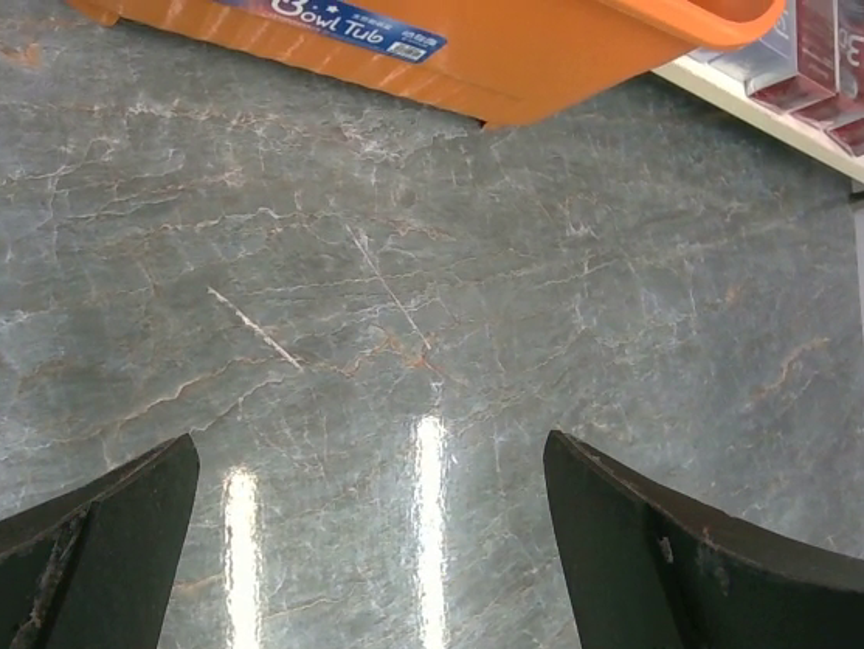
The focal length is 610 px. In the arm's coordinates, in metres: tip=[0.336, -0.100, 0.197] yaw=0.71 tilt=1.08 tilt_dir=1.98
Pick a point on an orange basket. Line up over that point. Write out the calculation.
Orange basket: pixel (500, 62)
Where the gripper would land: (195, 452)
Offset right in the picture ~ 0.128 m
Offset up in the picture ~ 0.199 m
Picture right, in the arm's axes = (cos(yaw), sin(yaw)) = (cos(0.71), sin(0.71)) = (0.758, 0.652)
Picture up, in the arm's axes = (-sin(yaw), cos(yaw)) = (-0.652, 0.758)
Move = offset right * picture right + offset up * picture up = 0.128 * (0.758, 0.652) + 0.199 * (-0.652, 0.758) = (-0.033, 0.234) m
New position = tip + move = (0.336, -0.100) + (-0.033, 0.234) = (0.303, 0.134) m
Distance to move = sqrt((-0.033)**2 + 0.234**2) = 0.236 m
Lined up to begin with (within 0.02 m)? 0.236 >= 0.02, so no
